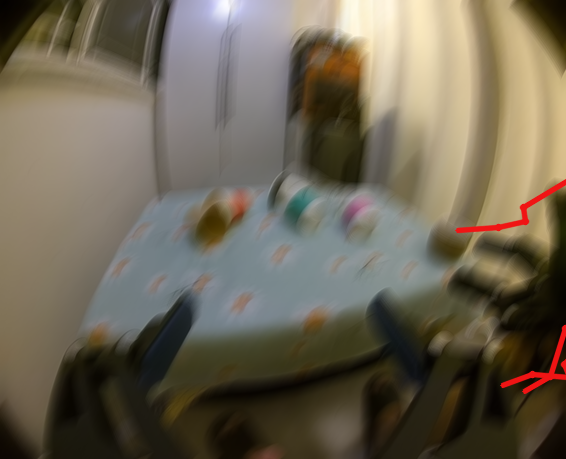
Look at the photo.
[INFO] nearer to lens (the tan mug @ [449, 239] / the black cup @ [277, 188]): the tan mug
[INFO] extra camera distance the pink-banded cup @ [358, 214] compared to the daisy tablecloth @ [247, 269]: 3.9 inches
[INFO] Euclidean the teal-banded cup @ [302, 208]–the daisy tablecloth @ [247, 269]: 7.4 inches
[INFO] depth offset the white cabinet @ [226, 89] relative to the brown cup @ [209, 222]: 34.7 inches
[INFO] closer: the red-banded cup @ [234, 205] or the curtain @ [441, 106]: the red-banded cup
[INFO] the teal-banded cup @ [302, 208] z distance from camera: 18.2 inches
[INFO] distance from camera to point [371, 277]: 13.5 inches
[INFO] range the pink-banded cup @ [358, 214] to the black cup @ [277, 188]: 8.7 inches
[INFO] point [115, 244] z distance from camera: 30.6 inches
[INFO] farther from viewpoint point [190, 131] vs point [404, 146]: point [190, 131]
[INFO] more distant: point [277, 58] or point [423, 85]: point [277, 58]
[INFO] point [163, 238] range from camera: 16.1 inches
